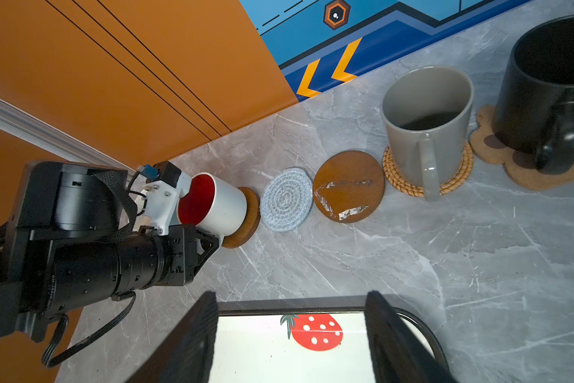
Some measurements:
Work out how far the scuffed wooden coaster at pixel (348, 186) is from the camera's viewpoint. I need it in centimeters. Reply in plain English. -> The camera sees the scuffed wooden coaster at pixel (348, 186) at a depth of 34.1 cm.
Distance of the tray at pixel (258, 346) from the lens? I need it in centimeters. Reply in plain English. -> Relative to the camera, the tray at pixel (258, 346) sits at a depth of 30.5 cm.
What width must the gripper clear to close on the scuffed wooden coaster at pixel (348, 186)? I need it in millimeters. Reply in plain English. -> A grasp on the scuffed wooden coaster at pixel (348, 186) requires a jaw opening of about 109 mm.
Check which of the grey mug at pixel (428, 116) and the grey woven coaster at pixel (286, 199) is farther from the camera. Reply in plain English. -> Of the grey mug at pixel (428, 116) and the grey woven coaster at pixel (286, 199), the more distant from the viewpoint is the grey woven coaster.
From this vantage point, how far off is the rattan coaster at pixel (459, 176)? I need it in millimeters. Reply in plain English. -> From where the picture was taken, the rattan coaster at pixel (459, 176) is about 283 mm away.
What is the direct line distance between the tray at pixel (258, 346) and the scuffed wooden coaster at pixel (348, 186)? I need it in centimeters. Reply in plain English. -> Between the tray at pixel (258, 346) and the scuffed wooden coaster at pixel (348, 186), the distance is 23.7 cm.
